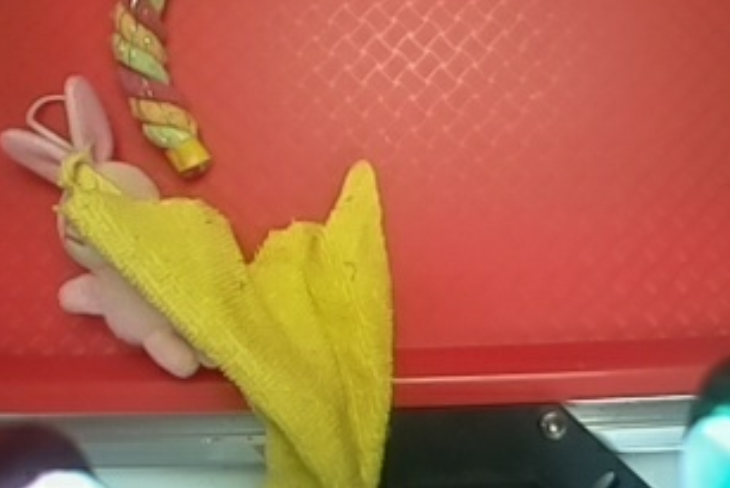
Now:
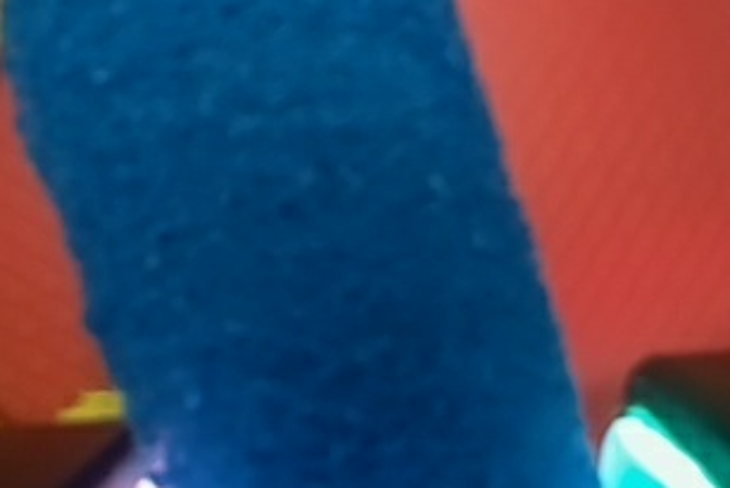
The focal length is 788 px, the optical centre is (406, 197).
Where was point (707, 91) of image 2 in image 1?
out of view
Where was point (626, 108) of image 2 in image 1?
out of view
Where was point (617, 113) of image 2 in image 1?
out of view
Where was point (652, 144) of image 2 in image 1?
out of view
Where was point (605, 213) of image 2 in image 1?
out of view
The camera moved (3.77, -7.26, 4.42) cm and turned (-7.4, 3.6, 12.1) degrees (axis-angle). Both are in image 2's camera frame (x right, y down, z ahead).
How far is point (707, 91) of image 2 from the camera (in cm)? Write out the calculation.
Match in image 1: out of view, so can't triangulate
Depth by eye ≈ 24.4 cm
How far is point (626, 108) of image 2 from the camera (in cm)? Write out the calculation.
Match in image 1: out of view, so can't triangulate
Depth by eye ≈ 24.2 cm
